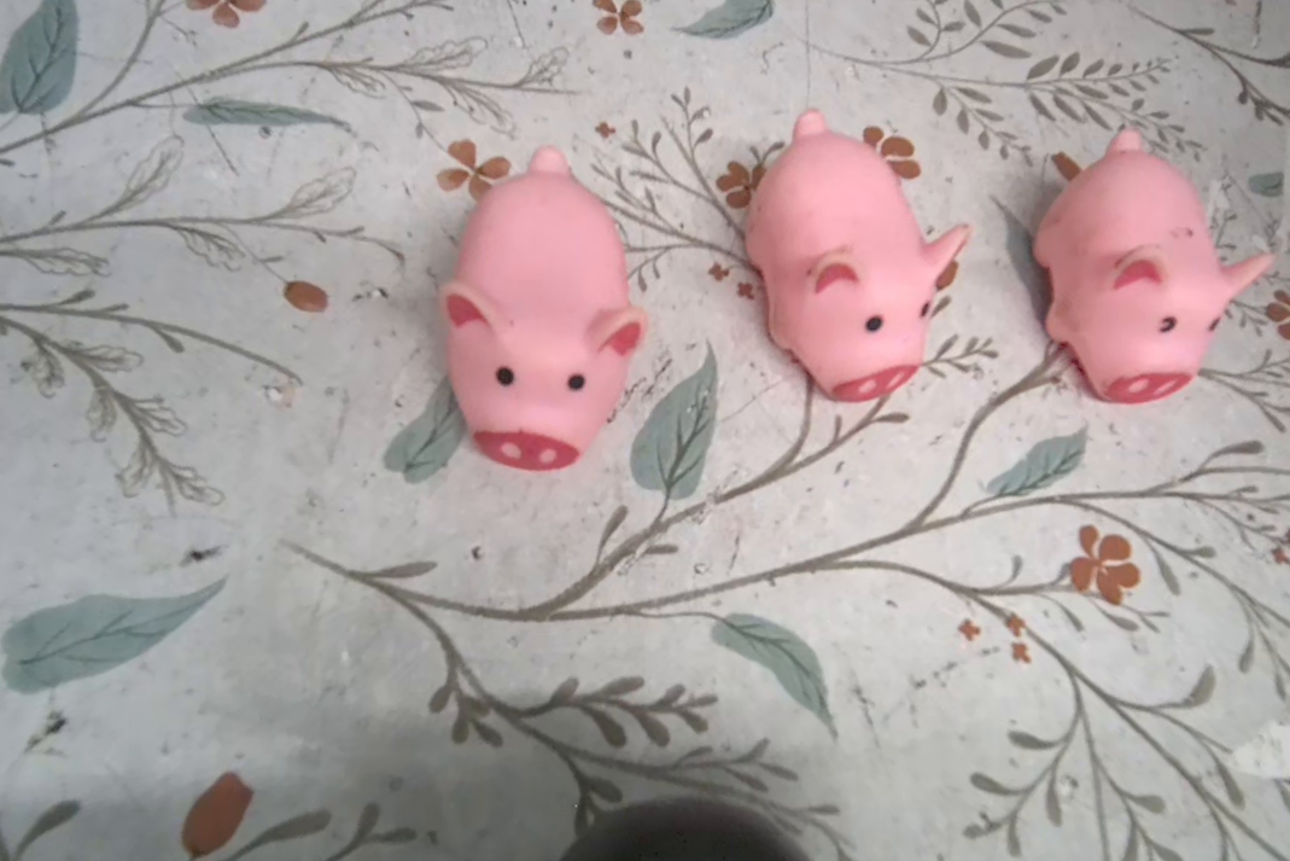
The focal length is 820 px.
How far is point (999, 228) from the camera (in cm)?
18.7
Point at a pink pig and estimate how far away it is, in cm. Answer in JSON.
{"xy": [549, 329], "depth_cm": 12.9}
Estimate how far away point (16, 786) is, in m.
0.118
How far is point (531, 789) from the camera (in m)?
0.131
